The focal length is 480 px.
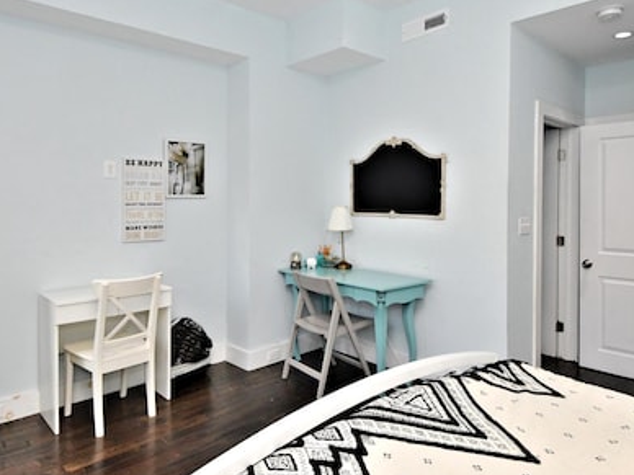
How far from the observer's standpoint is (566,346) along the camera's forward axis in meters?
4.05

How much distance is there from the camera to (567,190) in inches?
154

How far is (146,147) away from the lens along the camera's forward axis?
3.38m

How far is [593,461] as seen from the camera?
1.41 meters

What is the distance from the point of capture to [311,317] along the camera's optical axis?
11.7 feet

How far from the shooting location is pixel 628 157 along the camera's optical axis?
3.60 m

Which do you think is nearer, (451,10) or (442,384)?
(442,384)

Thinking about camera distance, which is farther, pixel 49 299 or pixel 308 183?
pixel 308 183

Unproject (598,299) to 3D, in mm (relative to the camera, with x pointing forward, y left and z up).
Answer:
(3841, -2172, -468)

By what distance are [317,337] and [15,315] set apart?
7.56ft

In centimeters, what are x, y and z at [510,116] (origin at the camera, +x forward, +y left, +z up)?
(306, -122, 78)

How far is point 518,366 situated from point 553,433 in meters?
0.57

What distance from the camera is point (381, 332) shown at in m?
3.27

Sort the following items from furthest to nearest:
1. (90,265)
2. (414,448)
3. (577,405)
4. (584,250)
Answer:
(584,250) > (90,265) > (577,405) > (414,448)

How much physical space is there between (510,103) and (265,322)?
7.87 feet

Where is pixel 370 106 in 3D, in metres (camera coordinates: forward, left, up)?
(3.83, -0.42, 1.06)

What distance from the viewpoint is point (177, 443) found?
266 cm

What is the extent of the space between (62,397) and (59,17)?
236 centimetres

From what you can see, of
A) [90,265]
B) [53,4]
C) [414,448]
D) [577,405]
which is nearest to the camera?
[414,448]

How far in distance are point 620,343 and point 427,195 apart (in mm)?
1849

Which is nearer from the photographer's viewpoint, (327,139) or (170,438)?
(170,438)

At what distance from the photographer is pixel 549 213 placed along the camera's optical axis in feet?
13.1

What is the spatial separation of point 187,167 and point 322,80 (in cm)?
144
